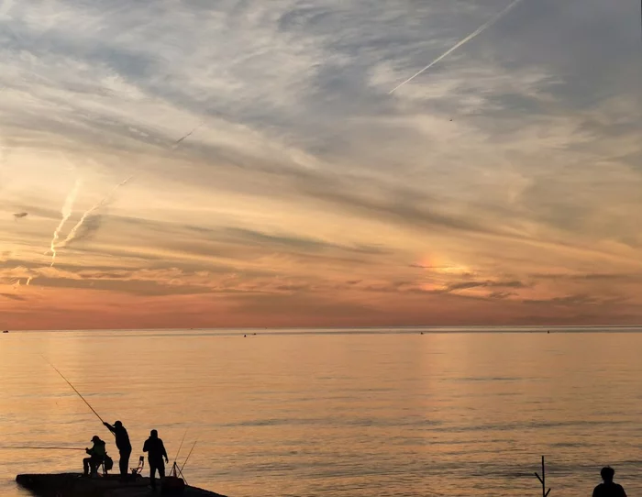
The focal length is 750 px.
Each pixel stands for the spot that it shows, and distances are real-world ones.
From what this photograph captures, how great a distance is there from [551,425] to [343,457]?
70.1 feet

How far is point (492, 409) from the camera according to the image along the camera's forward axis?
68.9m

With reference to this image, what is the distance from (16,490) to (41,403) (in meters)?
42.0

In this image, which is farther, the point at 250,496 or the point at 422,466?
the point at 422,466

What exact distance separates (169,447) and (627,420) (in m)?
36.7

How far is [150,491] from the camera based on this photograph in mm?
29297

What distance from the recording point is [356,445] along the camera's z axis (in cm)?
5034

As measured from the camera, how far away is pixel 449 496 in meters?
36.6

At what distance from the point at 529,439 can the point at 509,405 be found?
19820 millimetres

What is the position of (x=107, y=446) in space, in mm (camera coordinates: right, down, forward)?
(-15265, 14149, 53531)

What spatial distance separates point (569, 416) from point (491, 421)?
25.5 ft

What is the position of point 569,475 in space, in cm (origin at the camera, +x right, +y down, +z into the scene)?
(1368, 1251, 4122)

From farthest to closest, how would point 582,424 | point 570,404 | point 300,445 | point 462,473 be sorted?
point 570,404, point 582,424, point 300,445, point 462,473

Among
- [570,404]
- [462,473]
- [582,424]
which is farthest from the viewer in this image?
[570,404]

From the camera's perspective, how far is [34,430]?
195 feet

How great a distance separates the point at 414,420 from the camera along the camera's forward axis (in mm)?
62406

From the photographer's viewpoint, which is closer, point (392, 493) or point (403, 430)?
point (392, 493)

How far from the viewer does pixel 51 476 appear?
36.9 metres

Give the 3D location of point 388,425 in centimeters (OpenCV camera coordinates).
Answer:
(541, 1417, 6000)

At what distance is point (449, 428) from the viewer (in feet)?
192

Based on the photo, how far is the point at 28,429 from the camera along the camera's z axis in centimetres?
5975

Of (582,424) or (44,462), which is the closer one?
(44,462)

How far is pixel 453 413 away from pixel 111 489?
42.4 metres
